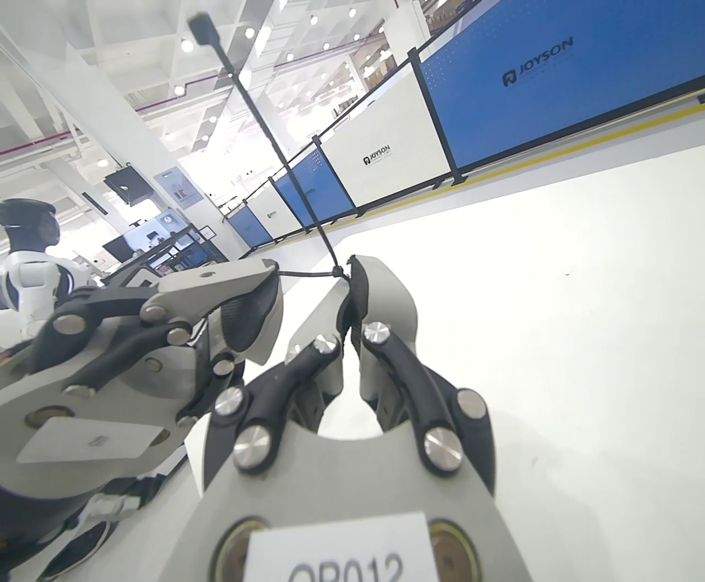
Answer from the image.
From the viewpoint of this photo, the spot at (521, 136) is 186.5cm away.
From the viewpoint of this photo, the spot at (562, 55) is 149.6cm away.
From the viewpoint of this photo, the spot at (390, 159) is 249.2cm away.
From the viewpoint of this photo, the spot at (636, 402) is 15.1cm away.
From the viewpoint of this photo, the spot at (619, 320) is 19.1cm away.
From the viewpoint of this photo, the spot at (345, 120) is 248.0cm away.
